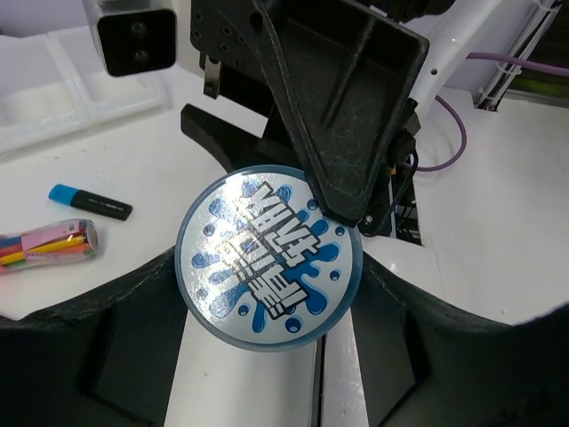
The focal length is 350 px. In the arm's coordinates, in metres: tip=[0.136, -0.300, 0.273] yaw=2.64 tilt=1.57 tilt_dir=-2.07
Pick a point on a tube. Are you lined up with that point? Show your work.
Tube: at (49, 250)
Going straight down, the gripper lands at: (270, 255)
Gap right in the image ≈ -0.236 m
Gap up in the image ≈ 0.128 m
Image right, in the arm's axes = (cos(yaw), sin(yaw)) = (cos(2.64), sin(2.64)) = (-0.877, 0.481)
Image up, in the arm's axes = (-sin(yaw), cos(yaw)) = (-0.481, -0.877)
Move = gap right * image right + gap up * image up = -0.236 * (-0.877, 0.481) + 0.128 * (-0.481, -0.877) = (0.145, -0.226) m
Target = tip + move = (0.136, -0.300) + (0.145, -0.226) = (0.281, -0.526) m
Length of the move = sqrt(0.145^2 + (-0.226)^2) = 0.269 m
Lined up (within 0.02 m)? 0.269 >= 0.02, so no
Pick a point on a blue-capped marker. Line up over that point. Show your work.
Blue-capped marker: at (89, 201)
Going straight down, the gripper lands at: (270, 255)
Gap right in the image ≈ -0.228 m
Gap up in the image ≈ 0.215 m
Image right, in the arm's axes = (cos(yaw), sin(yaw)) = (cos(2.64), sin(2.64)) = (-0.877, 0.481)
Image up, in the arm's axes = (-sin(yaw), cos(yaw)) = (-0.481, -0.877)
Move = gap right * image right + gap up * image up = -0.228 * (-0.877, 0.481) + 0.215 * (-0.481, -0.877) = (0.097, -0.298) m
Target = tip + move = (0.136, -0.300) + (0.097, -0.298) = (0.233, -0.598) m
Length of the move = sqrt(0.097^2 + (-0.298)^2) = 0.313 m
Already lined up (within 0.02 m)? 0.313 >= 0.02, so no
